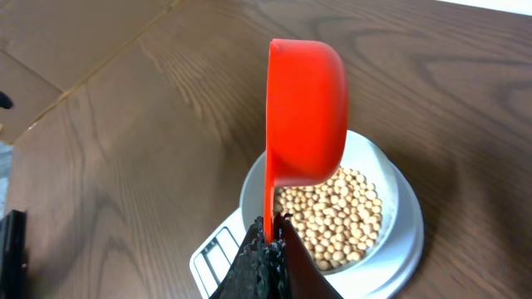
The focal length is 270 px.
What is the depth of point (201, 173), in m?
0.381
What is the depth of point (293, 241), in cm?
7.7
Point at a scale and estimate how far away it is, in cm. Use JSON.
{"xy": [377, 278], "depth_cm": 19.8}
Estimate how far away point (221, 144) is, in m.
0.396
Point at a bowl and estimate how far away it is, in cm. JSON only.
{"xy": [364, 159], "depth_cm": 21.2}
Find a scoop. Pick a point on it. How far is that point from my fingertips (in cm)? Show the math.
Where the fingertips would meet: pixel (262, 247), depth ~ 9.5 cm
Scoop: pixel (307, 98), depth ~ 8.2 cm
Forward = object depth - fingertip depth = 8.2 - 9.5 = -1.3 cm
Right of the fingertips ~ 1.4 cm
Down from the fingertips ~ -5.0 cm
Distance = sqrt(forward**2 + right**2 + down**2) = sqrt((-1.3)**2 + 1.4**2 + (-5.0)**2) = 5.4 cm
